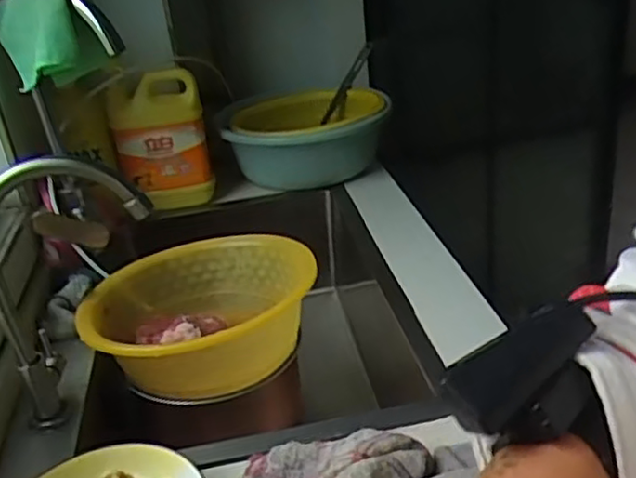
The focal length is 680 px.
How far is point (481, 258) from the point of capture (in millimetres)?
1887

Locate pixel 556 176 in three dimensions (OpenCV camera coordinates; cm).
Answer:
(65.2, -17.1, 185.3)

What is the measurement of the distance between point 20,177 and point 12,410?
231 mm

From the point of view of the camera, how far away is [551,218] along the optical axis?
1.903 meters

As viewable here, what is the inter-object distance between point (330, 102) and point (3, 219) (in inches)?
23.15

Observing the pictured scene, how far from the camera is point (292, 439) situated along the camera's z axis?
60.6cm

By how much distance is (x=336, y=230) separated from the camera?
110.0cm

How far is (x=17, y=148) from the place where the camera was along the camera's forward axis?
2.920 feet

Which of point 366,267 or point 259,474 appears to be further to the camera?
point 366,267

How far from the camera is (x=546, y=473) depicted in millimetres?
275

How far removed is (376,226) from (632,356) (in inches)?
32.40

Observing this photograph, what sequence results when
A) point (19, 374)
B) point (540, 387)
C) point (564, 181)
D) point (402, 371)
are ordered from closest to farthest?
point (540, 387), point (19, 374), point (402, 371), point (564, 181)

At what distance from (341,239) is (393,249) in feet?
0.330

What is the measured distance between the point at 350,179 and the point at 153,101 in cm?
33.8

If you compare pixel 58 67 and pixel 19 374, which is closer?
pixel 19 374

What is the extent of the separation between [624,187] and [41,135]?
64.90 inches

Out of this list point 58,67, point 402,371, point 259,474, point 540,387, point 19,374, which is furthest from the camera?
point 402,371

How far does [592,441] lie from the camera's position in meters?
0.283

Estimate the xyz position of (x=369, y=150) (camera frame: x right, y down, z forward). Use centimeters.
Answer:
(8.4, -14.5, 110.9)

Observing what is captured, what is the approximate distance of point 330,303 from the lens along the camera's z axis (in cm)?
113.4

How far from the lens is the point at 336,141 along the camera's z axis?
1045mm

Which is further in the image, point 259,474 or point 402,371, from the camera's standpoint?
point 402,371

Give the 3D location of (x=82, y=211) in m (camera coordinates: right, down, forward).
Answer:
(-0.324, -0.038, 0.932)
